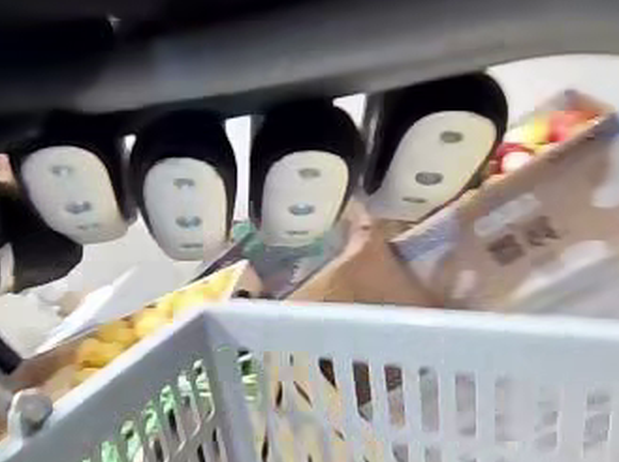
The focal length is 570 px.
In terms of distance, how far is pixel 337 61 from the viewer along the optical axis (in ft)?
0.216

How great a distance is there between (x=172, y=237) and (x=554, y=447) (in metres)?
0.191

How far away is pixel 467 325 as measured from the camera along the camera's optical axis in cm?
23.4

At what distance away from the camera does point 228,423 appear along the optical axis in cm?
29.0

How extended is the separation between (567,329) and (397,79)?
0.571 feet

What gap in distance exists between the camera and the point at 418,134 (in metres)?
0.085

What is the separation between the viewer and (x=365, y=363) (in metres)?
0.260

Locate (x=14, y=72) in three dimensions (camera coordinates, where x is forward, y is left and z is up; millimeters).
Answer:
(57, 32, 17)

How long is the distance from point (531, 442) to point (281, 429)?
0.112m

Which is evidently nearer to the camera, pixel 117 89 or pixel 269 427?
pixel 117 89

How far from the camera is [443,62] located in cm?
6.7

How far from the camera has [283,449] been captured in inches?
11.40

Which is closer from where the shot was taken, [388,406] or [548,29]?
[548,29]

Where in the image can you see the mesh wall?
(354, 419)

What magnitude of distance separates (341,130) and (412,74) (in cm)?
1.7

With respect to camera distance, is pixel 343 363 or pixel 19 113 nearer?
pixel 19 113

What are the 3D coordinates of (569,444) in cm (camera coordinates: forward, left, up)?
(22.6, -9.1, -7.8)

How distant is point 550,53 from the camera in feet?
0.222
